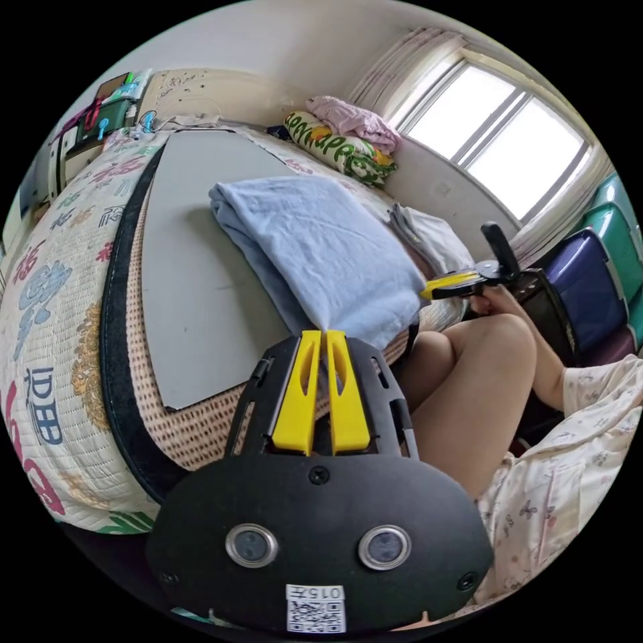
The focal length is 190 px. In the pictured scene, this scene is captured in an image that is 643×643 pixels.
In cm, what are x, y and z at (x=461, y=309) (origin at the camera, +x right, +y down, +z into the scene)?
(67.0, -9.0, 78.5)

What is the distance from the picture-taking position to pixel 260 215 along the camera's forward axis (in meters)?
0.278

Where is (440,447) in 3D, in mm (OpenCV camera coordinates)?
(194, 201, 244)

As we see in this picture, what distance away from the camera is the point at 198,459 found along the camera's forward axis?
138 millimetres

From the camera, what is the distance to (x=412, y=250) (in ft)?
2.438

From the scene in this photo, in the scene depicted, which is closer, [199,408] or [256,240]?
[199,408]

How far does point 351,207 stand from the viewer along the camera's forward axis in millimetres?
385

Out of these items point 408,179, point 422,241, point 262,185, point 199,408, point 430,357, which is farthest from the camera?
point 408,179

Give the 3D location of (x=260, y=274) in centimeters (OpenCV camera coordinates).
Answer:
(-10.1, -8.1, 27.2)

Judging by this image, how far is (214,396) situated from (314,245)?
0.869 feet

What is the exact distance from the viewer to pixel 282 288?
0.896 ft

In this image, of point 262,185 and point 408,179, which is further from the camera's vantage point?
point 408,179

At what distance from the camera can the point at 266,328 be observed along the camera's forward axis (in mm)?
243

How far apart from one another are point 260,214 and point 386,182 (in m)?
2.001

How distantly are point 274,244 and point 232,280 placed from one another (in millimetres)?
84

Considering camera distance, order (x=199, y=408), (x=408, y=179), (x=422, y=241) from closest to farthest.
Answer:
(x=199, y=408)
(x=422, y=241)
(x=408, y=179)

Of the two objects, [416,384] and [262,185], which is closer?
[262,185]

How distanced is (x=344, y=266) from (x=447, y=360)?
1.116ft

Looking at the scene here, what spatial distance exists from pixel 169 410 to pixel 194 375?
49 millimetres

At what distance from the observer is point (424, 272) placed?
684 mm

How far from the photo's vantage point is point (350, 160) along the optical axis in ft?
3.864

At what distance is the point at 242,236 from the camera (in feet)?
0.930

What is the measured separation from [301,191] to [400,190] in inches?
70.39
